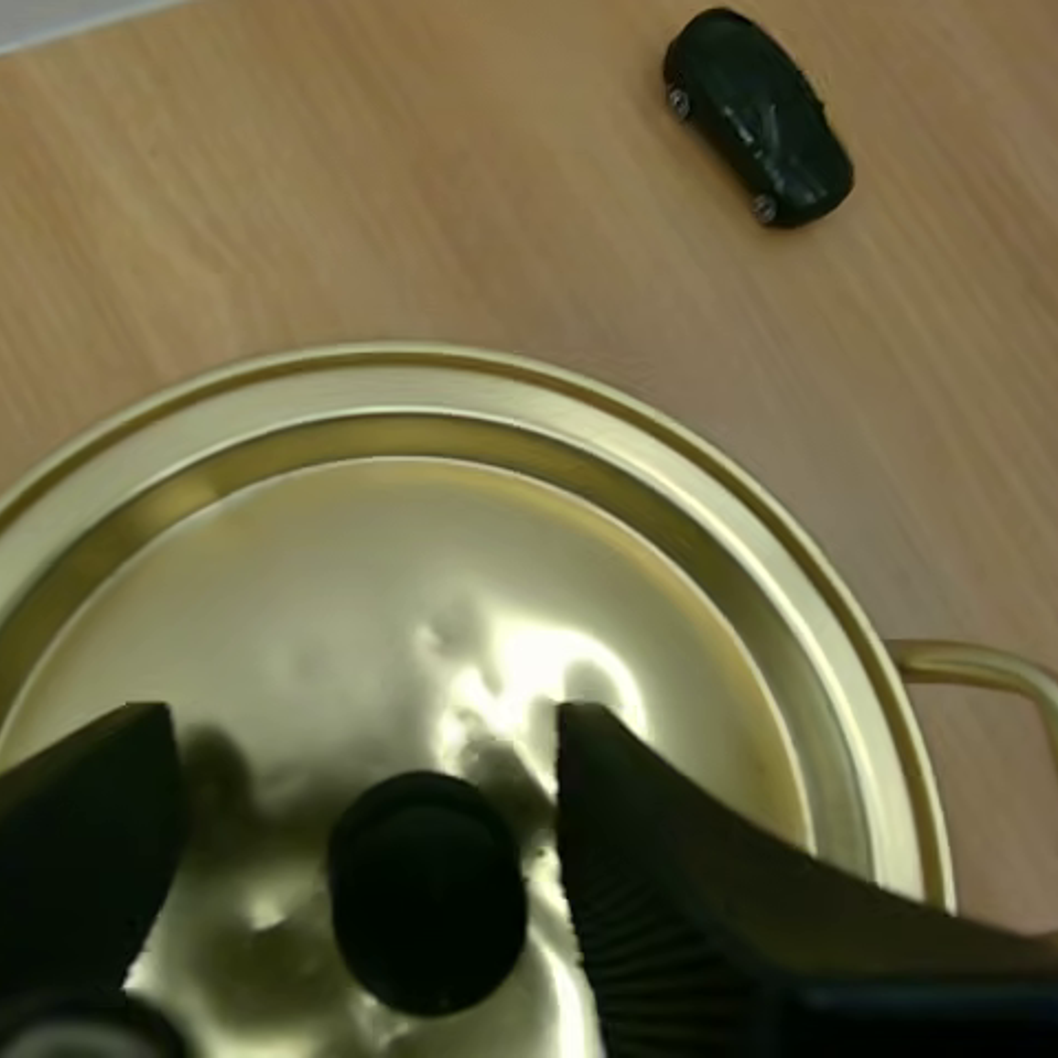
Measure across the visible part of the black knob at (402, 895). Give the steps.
Real size ≈ 2.6 cm
Opposite edges: (331, 902), (525, 885)
Size in pixels = √((525 − 331)² + (902 − 885)²) = 195 px
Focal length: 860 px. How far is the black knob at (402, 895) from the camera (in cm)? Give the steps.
Depth = focal length × real size / size in pixels = 860 × 2.6 / 195 = 11.5 cm
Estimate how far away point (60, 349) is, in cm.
21.4
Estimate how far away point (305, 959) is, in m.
0.126
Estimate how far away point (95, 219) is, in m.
0.224
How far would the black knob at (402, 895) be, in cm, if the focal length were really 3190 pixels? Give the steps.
Depth = focal length × real size / size in pixels = 3190 × 2.6 / 195 = 42.5 cm
